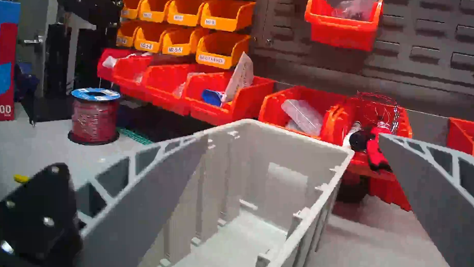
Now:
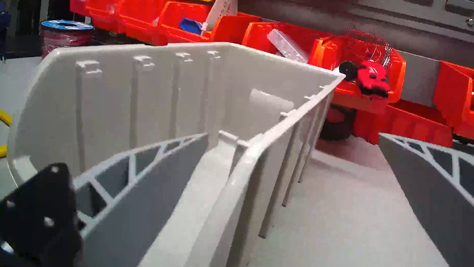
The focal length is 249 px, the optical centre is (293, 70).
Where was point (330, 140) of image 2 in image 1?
[346, 202]
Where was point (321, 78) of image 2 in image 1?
[332, 155]
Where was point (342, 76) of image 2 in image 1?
[352, 153]
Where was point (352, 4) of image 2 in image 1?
[361, 66]
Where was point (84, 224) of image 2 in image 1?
on the gripper
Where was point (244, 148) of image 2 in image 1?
[266, 262]
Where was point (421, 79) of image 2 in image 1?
[433, 136]
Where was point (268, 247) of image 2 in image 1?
out of view
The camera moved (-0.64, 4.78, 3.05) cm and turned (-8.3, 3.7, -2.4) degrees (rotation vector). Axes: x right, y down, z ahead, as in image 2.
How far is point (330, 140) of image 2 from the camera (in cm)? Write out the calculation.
Match in image 1: (346, 202)
Lens distortion: too large to triangulate
Estimated depth ≈ 39.5 cm
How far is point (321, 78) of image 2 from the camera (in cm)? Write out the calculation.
Match in image 1: (332, 155)
Lens distortion: small
Corrected for the turn = (332, 155) rotated by (8.3, -3.7, 2.4) degrees = (312, 117)
Parallax in y = 117 - 78 = 39 px
Pixels from centre = 117 - 70 = 47 px
Depth = (focal length * move down - pixels from centre * move ahead) / parallax = (249 * 4.78 - 47 * 3.05) / 39 = (1190.22 - 143.35) / 39 = 1046.87 / 39 = 26.8 cm
